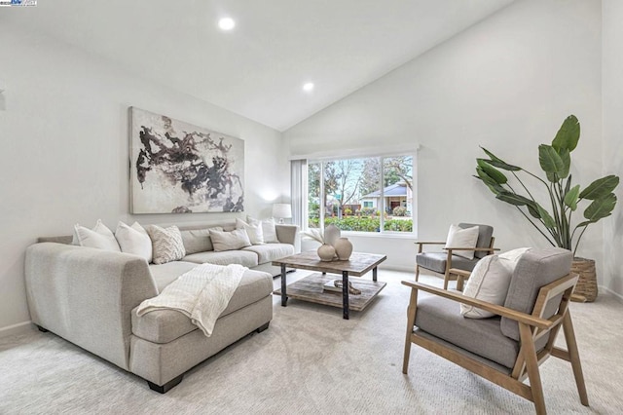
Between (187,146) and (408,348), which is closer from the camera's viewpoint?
(408,348)

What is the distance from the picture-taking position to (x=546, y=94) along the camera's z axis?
373cm

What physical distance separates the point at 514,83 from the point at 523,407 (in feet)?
13.4

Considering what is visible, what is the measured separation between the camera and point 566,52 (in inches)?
142

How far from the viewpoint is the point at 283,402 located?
1532mm

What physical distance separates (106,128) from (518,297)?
12.7ft

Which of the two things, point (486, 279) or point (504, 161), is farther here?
point (504, 161)

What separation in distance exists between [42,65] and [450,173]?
5.00m

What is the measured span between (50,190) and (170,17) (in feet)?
6.58

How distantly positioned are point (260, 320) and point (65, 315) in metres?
1.40

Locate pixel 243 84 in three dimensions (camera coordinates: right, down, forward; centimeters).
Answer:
(-98, -179, 404)

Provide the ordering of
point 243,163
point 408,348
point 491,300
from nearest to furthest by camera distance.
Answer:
point 491,300
point 408,348
point 243,163

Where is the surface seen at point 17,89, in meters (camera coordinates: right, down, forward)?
(-2.54, -1.02, 2.40)

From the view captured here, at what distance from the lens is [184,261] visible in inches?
123

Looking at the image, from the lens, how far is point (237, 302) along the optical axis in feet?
6.77

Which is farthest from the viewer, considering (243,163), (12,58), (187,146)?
(243,163)

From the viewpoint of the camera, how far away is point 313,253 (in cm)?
360

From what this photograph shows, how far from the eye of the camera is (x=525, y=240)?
12.7ft

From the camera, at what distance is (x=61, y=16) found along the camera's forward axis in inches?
95.5

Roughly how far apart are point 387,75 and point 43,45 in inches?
176

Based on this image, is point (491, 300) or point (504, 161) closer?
point (491, 300)

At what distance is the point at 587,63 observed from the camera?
3514 mm

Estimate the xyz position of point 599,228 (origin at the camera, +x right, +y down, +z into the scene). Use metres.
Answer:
(3.63, 0.26, 3.51)
